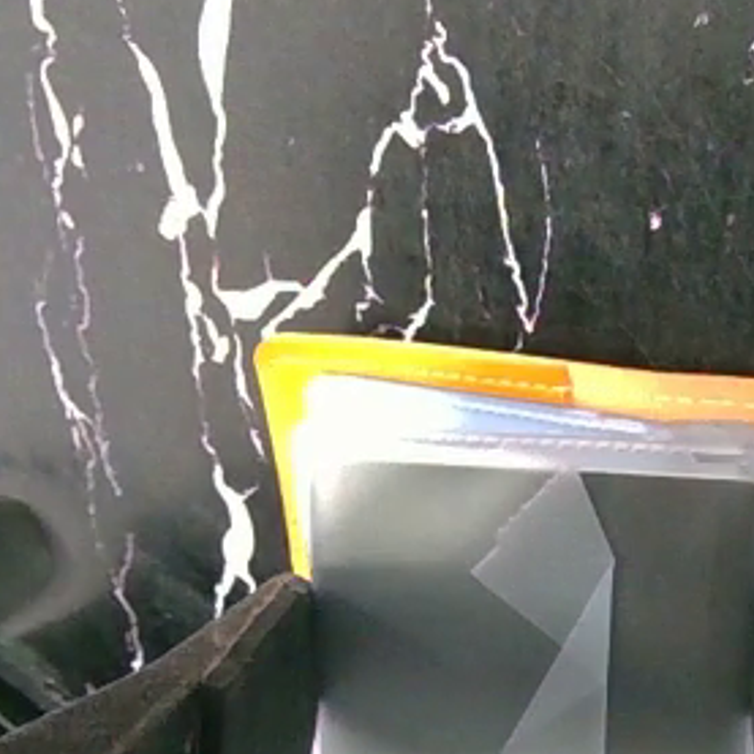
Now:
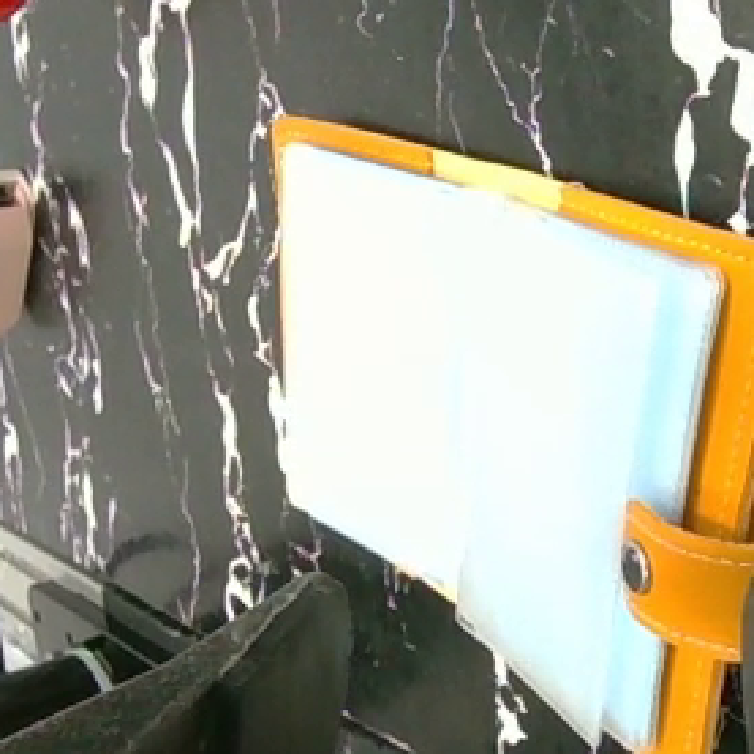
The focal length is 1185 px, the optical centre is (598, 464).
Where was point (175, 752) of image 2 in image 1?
on the gripper
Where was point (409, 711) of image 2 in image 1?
out of view
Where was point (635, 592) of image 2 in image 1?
out of view
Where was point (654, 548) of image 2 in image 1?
out of view
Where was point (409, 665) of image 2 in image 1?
out of view
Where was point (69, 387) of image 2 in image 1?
out of view
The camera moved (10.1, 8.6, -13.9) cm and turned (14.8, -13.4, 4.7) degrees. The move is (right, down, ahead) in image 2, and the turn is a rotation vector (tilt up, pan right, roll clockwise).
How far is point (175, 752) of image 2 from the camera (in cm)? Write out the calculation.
Match in image 1: it moves with the camera, so can't triangulate
Depth by eye ≈ 8.9 cm
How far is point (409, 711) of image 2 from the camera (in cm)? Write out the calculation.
Match in image 1: out of view, so can't triangulate
Depth by eye ≈ 31.7 cm
